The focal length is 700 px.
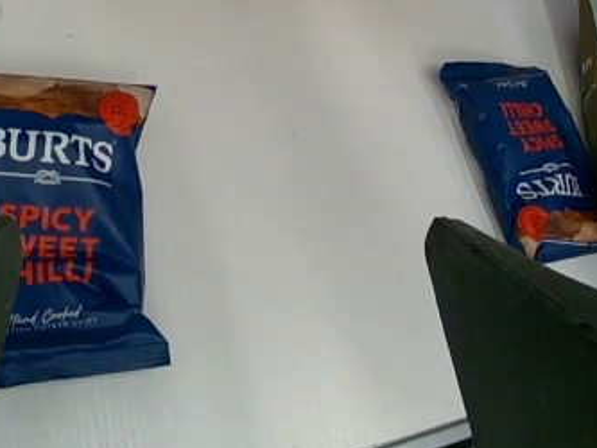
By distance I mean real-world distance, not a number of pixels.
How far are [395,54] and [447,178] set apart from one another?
4.46 inches

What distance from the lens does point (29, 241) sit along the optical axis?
0.377 meters

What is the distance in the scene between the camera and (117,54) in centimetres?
46.2

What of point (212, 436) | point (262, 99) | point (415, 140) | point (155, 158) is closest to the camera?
point (212, 436)

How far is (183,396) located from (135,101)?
0.178m

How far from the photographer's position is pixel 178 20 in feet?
1.623

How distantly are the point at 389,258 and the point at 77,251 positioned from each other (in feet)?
0.741

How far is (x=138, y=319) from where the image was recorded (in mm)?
393

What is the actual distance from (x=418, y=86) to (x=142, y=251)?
0.289m

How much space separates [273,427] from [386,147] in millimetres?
229

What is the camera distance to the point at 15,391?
36.8 cm

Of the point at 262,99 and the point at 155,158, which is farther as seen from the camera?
the point at 262,99

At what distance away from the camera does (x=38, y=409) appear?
0.370m

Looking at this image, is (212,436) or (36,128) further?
(212,436)

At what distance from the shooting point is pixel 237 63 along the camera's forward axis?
506mm

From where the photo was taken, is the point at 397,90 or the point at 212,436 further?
the point at 397,90

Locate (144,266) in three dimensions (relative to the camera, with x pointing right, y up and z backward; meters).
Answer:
(-0.092, -0.025, -0.414)

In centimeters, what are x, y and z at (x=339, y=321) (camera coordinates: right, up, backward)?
(2.6, -6.3, -47.5)

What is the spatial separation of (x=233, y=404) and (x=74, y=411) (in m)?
0.093

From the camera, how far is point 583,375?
0.303 feet

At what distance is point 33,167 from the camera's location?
14.77 inches

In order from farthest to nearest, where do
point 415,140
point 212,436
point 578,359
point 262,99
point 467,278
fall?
point 415,140
point 262,99
point 212,436
point 467,278
point 578,359

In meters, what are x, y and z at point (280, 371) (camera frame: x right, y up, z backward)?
(-0.012, -0.090, -0.443)
